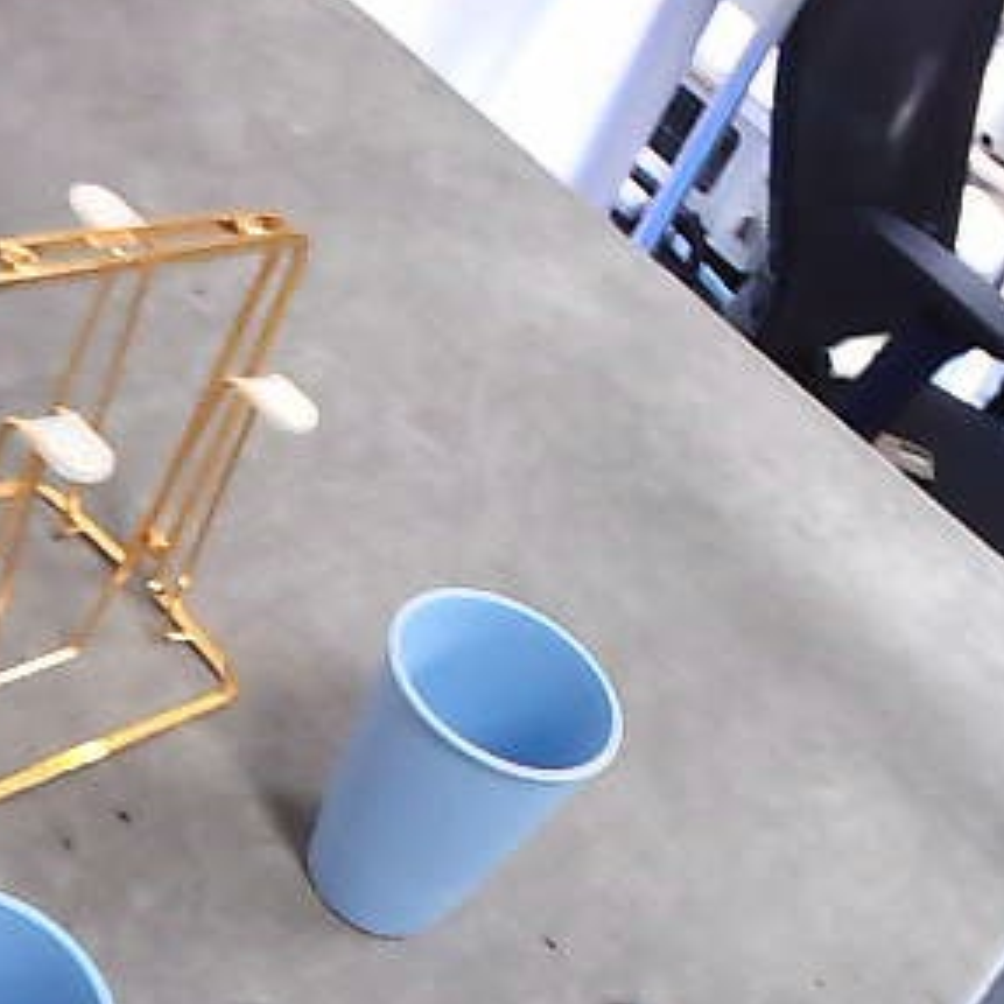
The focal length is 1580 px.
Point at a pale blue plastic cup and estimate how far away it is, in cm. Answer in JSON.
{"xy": [463, 788], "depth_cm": 49.3}
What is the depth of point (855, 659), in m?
0.823
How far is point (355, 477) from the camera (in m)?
0.741
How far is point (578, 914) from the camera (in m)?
0.613
